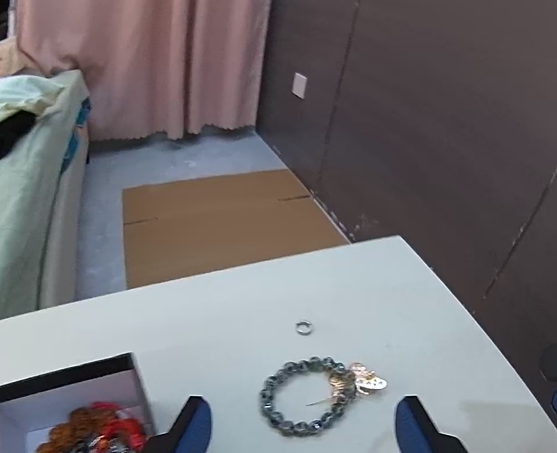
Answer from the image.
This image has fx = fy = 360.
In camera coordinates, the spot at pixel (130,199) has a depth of 124.0cm.
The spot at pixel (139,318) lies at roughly 27.2cm from the camera.
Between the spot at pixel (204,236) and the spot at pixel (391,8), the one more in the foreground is the spot at pixel (391,8).
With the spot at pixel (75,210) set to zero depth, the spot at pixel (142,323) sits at -65.9cm.
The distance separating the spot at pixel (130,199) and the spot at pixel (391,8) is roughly 105.2cm.
